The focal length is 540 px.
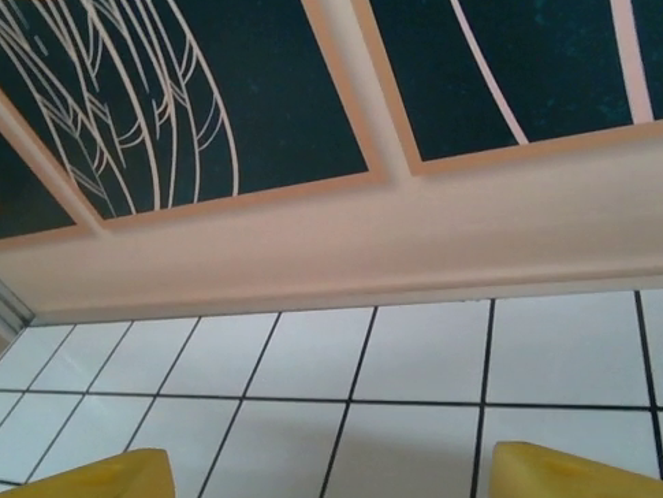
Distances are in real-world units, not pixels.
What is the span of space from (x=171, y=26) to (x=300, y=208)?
173 mm

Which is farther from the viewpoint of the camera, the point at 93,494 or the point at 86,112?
the point at 86,112

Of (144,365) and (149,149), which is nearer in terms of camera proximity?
(149,149)

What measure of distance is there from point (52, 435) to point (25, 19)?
0.374 metres

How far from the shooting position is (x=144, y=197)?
0.525 metres

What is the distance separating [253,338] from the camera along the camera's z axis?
504mm

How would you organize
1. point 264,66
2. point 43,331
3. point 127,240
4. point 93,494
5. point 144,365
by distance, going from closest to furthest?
point 93,494
point 264,66
point 144,365
point 127,240
point 43,331

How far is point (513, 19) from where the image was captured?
0.329m

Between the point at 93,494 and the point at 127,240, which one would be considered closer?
the point at 93,494

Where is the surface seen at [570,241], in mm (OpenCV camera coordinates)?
(180, -5, 411)

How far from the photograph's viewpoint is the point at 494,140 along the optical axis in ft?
1.251

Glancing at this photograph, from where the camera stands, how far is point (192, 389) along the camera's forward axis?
1.588 ft

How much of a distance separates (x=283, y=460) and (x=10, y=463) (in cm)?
30.3

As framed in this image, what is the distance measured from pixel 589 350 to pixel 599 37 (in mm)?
196

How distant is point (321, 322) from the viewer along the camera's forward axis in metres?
0.487

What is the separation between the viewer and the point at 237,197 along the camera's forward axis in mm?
488

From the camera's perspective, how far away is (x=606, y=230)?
39.7 cm

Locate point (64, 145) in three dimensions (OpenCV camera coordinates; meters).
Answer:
(-0.254, -0.098, 0.510)

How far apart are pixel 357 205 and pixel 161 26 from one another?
7.91 inches

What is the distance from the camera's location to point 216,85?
0.417m

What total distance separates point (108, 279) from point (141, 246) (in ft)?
0.308

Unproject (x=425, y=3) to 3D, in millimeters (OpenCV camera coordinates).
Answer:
(57, -149, 336)

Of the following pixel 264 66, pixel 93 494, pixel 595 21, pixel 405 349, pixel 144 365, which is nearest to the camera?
pixel 93 494
